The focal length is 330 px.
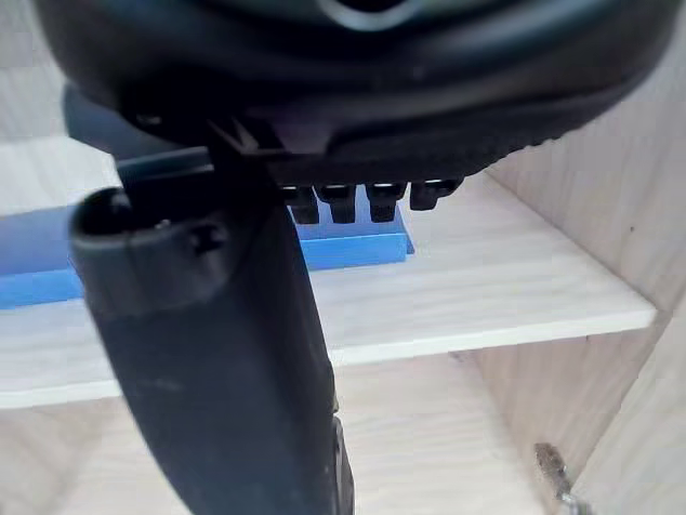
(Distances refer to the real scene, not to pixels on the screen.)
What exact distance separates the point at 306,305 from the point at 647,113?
23.9 centimetres

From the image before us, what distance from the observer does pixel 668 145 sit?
0.577ft

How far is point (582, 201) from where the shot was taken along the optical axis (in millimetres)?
248

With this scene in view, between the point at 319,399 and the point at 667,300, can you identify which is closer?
the point at 319,399

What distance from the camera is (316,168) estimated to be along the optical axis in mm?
70

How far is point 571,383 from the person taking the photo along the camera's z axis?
289 millimetres

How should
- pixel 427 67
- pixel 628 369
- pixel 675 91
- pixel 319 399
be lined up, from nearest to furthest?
1. pixel 427 67
2. pixel 319 399
3. pixel 675 91
4. pixel 628 369

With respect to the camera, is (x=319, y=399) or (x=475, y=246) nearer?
(x=319, y=399)

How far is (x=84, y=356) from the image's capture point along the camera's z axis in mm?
264

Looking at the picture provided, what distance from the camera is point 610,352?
0.238m

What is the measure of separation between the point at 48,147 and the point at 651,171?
0.686m

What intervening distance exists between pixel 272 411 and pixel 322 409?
0.015 meters

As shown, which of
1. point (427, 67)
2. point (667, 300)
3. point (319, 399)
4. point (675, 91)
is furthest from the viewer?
point (667, 300)

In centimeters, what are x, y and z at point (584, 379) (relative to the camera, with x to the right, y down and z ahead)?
(20.6, 10.4, 26.9)

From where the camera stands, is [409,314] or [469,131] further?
[409,314]

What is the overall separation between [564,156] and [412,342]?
0.646 ft

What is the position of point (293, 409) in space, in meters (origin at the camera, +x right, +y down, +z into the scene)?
(-0.009, 0.028, 0.060)

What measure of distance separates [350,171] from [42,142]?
24.01 inches

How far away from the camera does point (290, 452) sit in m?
0.061

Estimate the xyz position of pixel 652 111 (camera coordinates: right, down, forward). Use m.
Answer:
(0.179, -0.084, 0.181)

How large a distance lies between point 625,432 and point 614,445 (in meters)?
0.023

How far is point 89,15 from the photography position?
0.137ft

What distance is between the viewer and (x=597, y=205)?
0.234 m
